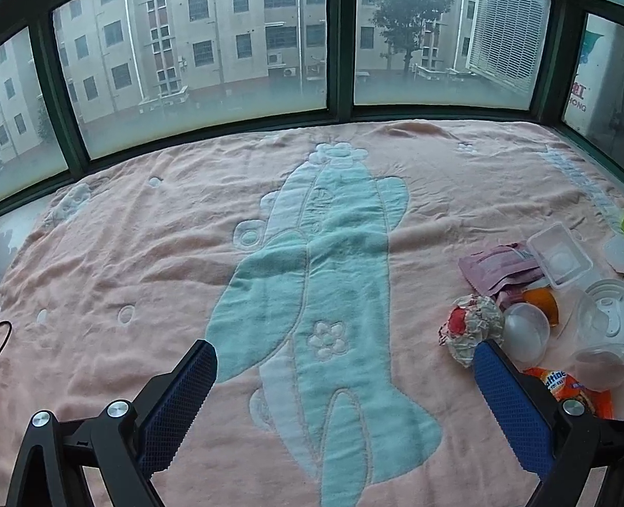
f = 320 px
### Along the viewing direction, how far away is the surface at <94, 267> in m? Roughly is fine.
around 0.36 m

### Q: distance between the surface at <332, 411> and the surface at <562, 301> in m? Roughly is fine.
around 0.28 m

### distance from camera to the surface at <552, 88> in m? Roughly is fine.
around 0.60 m

### So how far away from us is the surface at <113, 142> in this picture in m? Roughly is fine.
around 0.57 m

### quick q: the surface at <332, 411> farther from cam than the surface at <428, 57>?
no

### Can you tell how far the surface at <562, 301> is from the camera in m? Roughly is fine.
around 0.27 m

